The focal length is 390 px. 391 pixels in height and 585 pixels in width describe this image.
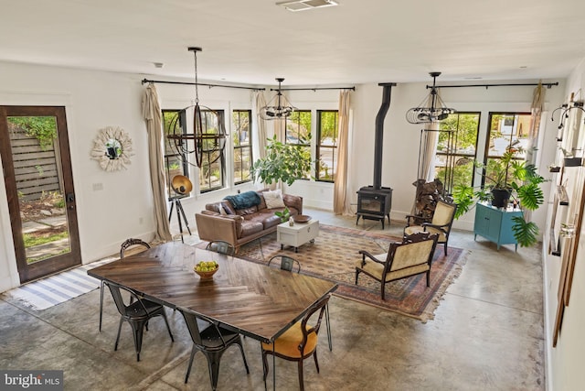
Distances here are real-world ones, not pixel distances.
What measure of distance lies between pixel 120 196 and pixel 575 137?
669 centimetres

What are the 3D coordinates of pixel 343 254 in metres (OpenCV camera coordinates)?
(0.89, 1.03, 6.84)

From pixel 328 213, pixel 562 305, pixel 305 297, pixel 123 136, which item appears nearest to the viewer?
pixel 562 305

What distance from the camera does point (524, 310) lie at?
498cm

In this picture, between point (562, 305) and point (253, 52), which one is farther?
point (253, 52)

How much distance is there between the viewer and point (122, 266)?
4.47 metres

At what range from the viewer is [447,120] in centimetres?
824

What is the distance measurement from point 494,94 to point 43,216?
8.15 metres

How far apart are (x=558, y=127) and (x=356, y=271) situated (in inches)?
182

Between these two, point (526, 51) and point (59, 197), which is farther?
point (59, 197)

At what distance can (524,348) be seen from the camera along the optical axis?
4199 millimetres

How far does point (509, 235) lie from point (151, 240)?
21.4 ft

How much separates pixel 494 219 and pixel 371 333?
392 centimetres

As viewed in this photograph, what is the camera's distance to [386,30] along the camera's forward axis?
2906 mm

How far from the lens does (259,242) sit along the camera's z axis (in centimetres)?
745

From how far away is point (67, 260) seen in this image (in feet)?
20.2

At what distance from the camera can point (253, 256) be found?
6680 millimetres

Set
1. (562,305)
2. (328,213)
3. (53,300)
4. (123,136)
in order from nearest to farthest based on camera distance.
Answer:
(562,305), (53,300), (123,136), (328,213)

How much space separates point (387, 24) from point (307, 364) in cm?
316

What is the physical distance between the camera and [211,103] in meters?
8.44

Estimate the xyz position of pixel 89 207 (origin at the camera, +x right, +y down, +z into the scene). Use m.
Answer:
(-3.30, 0.19, 6.33)

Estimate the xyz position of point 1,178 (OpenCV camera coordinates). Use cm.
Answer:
(-389, -23, 520)

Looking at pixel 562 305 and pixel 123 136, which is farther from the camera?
pixel 123 136
